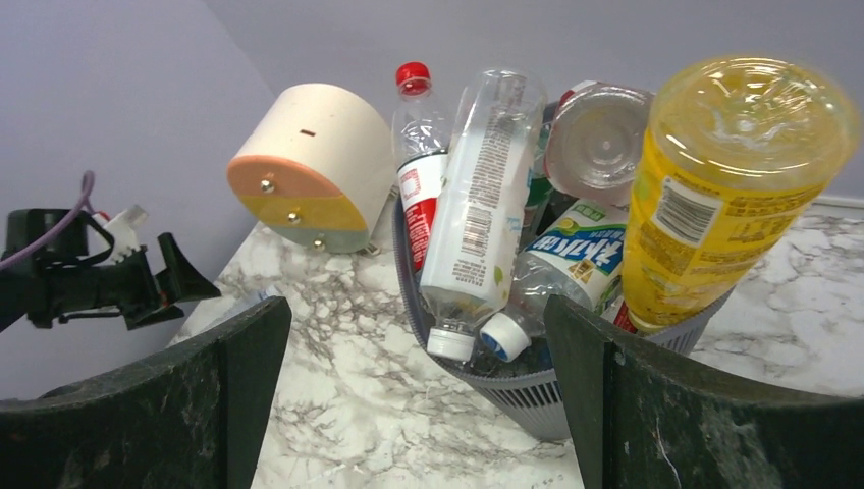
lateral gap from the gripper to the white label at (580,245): Right by 10.8 centimeters.
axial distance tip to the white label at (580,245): 11.3 centimeters.
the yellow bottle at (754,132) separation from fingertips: 13.6 centimeters.
